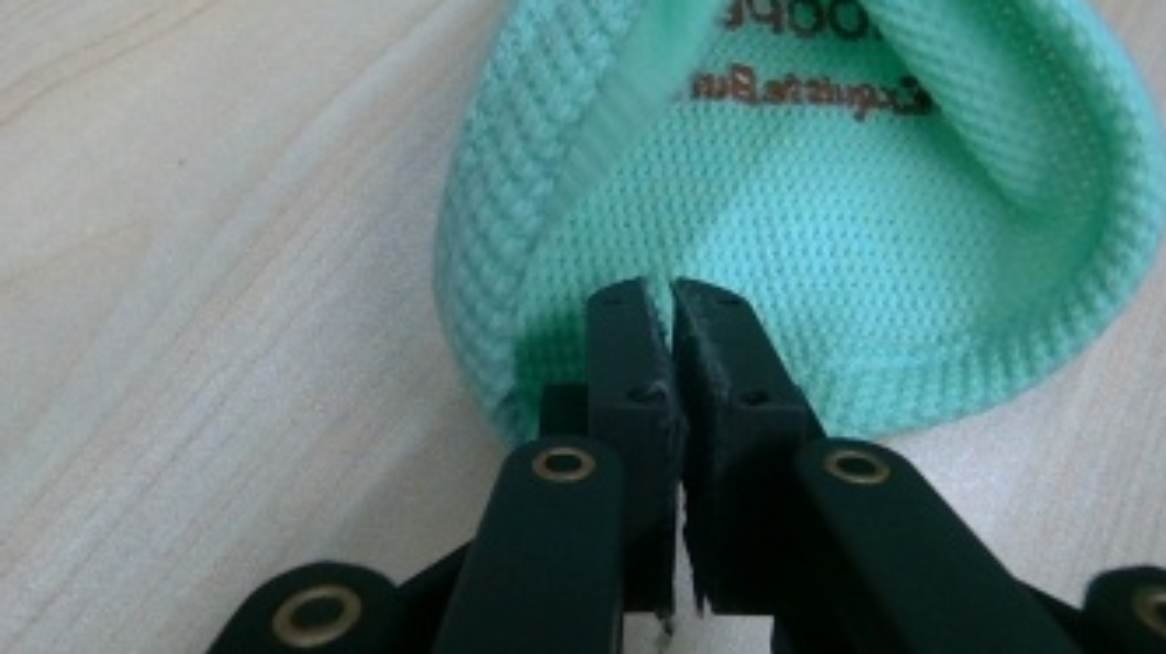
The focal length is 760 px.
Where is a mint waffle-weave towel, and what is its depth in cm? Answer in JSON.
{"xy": [814, 106], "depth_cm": 12.0}
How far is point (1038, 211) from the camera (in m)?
0.110
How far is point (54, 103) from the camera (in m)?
0.119
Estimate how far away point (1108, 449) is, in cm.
12.1
